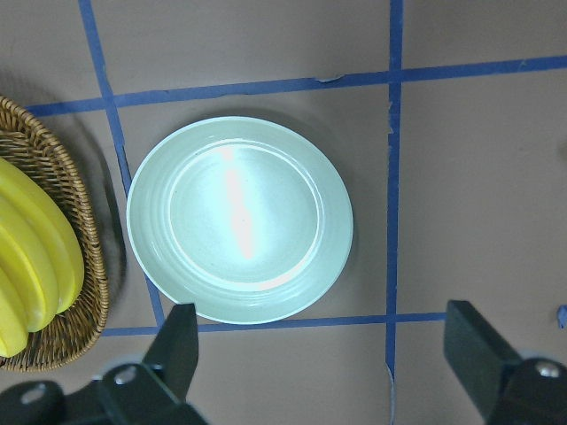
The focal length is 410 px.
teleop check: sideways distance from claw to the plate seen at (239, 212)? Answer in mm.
For the plate seen at (239, 212): 62 millimeters to the left.

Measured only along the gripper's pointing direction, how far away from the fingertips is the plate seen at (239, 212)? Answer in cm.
Roughly 21.8 centimeters ahead of the tips.

